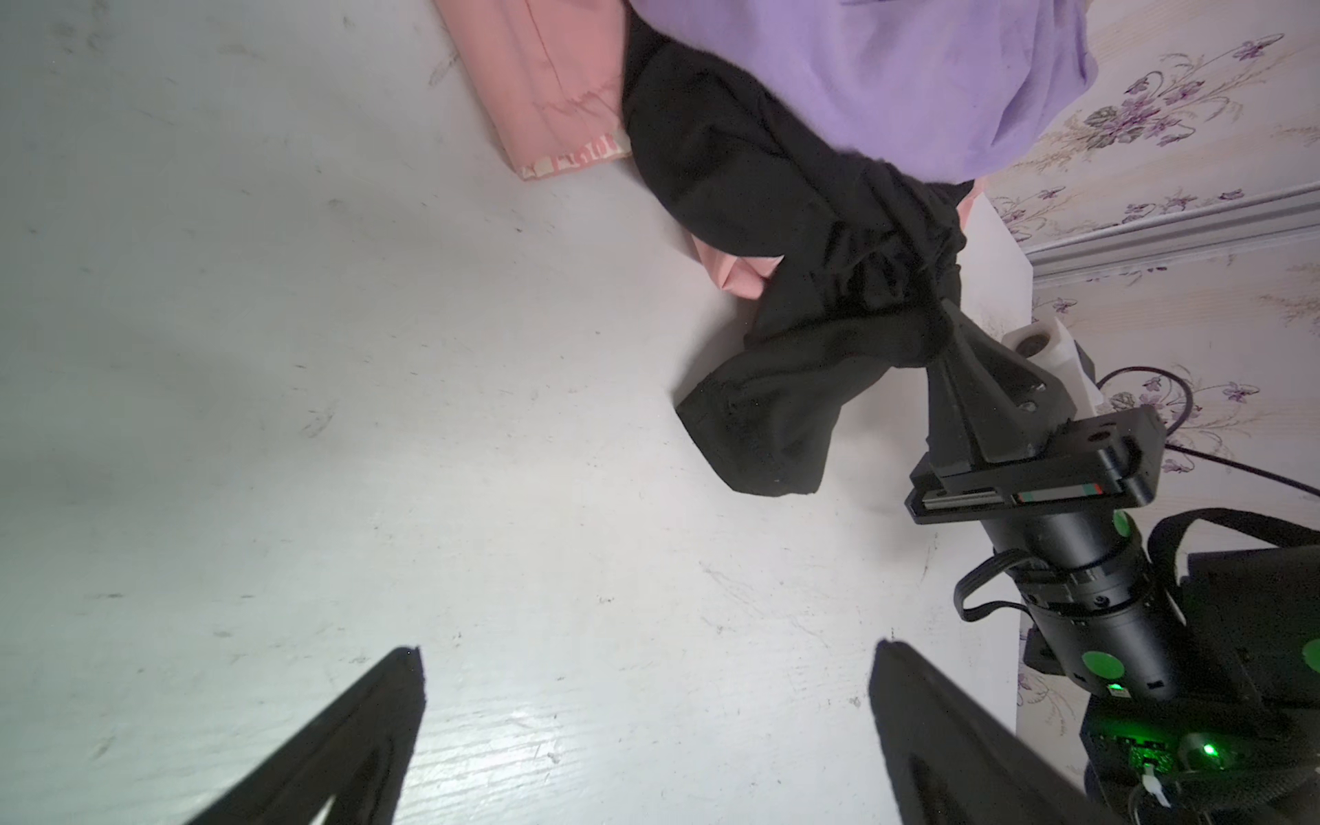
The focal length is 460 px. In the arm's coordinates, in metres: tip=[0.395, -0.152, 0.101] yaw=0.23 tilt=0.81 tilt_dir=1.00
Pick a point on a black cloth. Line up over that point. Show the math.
Black cloth: pixel (740, 170)
Going straight down, the gripper lands at: (490, 572)
Offset right in the picture ≈ 0.073 m
Offset up in the picture ≈ 0.140 m
Picture right, in the arm's axes = (cos(yaw), sin(yaw)) = (cos(0.23), sin(0.23)) = (0.974, 0.228)
Picture up, in the arm's axes = (-sin(yaw), cos(yaw)) = (-0.228, 0.974)
Move = offset right · picture right + offset up · picture up = 0.073 · (0.974, 0.228) + 0.140 · (-0.228, 0.974) = (0.039, 0.153) m
Goal = tip + move = (0.395, -0.152) + (0.039, 0.153) = (0.434, 0.001) m
Distance to move = √(0.039² + 0.153²) = 0.158 m
Already lined up (within 0.02 m)? 0.158 ≥ 0.02, so no
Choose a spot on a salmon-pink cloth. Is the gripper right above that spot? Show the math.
Salmon-pink cloth: pixel (538, 49)
Going straight down, the gripper lands at: (490, 572)
Offset right in the picture ≈ 0.004 m
Offset up in the picture ≈ 0.170 m
Picture right, in the arm's axes = (cos(yaw), sin(yaw)) = (cos(0.23), sin(0.23)) = (0.974, 0.228)
Picture up, in the arm's axes = (-sin(yaw), cos(yaw)) = (-0.228, 0.974)
Move = offset right · picture right + offset up · picture up = 0.004 · (0.974, 0.228) + 0.170 · (-0.228, 0.974) = (-0.035, 0.166) m
Goal = tip + move = (0.395, -0.152) + (-0.035, 0.166) = (0.360, 0.014) m
Distance to move = √((-0.035)² + 0.166²) = 0.170 m
Lined up (within 0.02 m)? 0.170 ≥ 0.02, so no
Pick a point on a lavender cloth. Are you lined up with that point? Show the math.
Lavender cloth: pixel (923, 84)
Going straight down, the gripper lands at: (490, 572)
Offset right in the picture ≈ 0.142 m
Offset up in the picture ≈ 0.181 m
Picture right, in the arm's axes = (cos(yaw), sin(yaw)) = (cos(0.23), sin(0.23)) = (0.974, 0.228)
Picture up, in the arm's axes = (-sin(yaw), cos(yaw)) = (-0.228, 0.974)
Move = offset right · picture right + offset up · picture up = 0.142 · (0.974, 0.228) + 0.181 · (-0.228, 0.974) = (0.097, 0.209) m
Goal = tip + move = (0.395, -0.152) + (0.097, 0.209) = (0.492, 0.057) m
Distance to move = √(0.097² + 0.209²) = 0.230 m
Lined up (within 0.02 m)? 0.230 ≥ 0.02, so no
